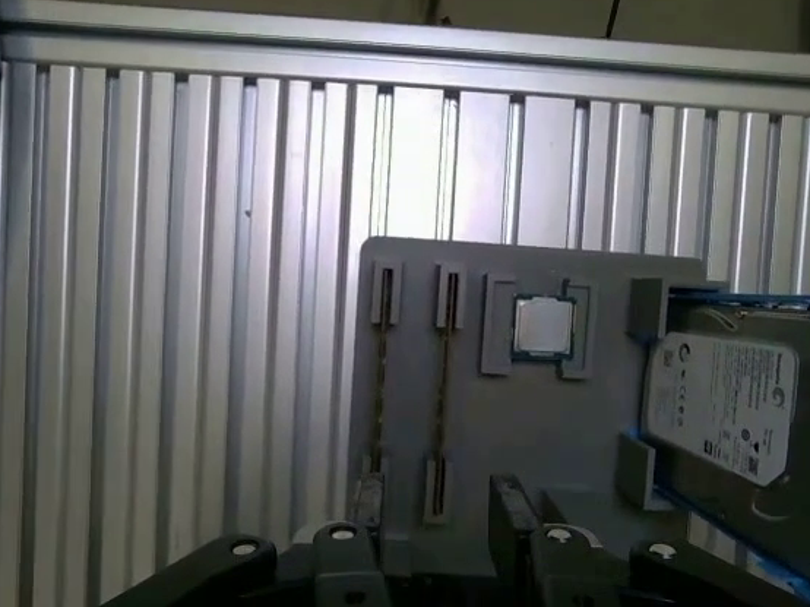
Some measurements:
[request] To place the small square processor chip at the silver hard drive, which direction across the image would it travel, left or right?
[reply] right
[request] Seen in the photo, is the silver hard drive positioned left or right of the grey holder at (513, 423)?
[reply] right
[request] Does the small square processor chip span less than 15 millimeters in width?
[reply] no
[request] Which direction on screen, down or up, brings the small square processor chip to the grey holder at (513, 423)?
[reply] down
